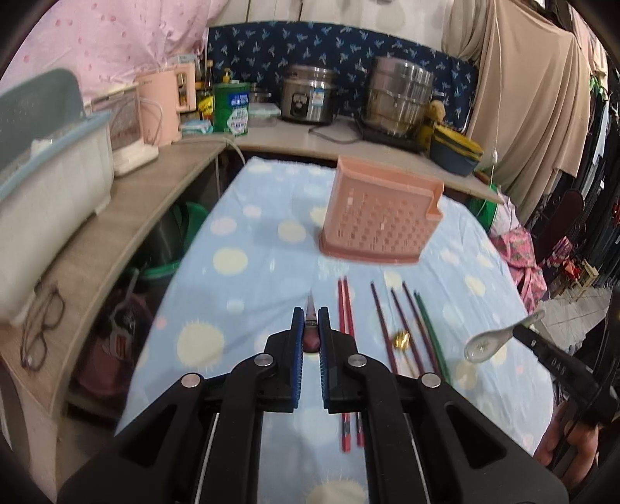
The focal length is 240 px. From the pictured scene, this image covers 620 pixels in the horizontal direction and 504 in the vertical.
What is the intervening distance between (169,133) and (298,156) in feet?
1.35

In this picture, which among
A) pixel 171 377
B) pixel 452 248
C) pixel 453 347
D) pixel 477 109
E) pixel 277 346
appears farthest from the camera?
pixel 477 109

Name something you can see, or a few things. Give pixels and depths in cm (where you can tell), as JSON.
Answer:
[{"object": "pink perforated utensil basket", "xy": [382, 215], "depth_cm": 32.6}, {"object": "rice cooker", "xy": [307, 95], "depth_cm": 80.0}, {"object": "curved wooden counter", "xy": [116, 232], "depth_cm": 29.0}, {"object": "dark purple chopstick", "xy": [310, 310]}]

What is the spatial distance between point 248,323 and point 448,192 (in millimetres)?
875

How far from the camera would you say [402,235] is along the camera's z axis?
1.165 feet

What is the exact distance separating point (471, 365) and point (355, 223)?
0.28 metres

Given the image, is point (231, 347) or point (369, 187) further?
point (369, 187)

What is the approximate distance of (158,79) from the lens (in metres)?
0.42

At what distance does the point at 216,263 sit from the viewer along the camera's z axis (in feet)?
1.11

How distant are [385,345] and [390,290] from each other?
9.6 cm

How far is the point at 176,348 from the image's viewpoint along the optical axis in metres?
0.24

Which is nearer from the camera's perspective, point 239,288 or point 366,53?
point 239,288

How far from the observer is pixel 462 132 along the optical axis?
3.141 ft

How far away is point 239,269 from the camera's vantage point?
337 mm

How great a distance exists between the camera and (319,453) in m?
0.18

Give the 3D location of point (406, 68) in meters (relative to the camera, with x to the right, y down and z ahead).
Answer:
(0.350, -0.668, 0.625)

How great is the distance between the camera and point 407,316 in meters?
0.32

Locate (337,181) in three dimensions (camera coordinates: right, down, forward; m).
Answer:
(0.037, -0.097, 0.320)
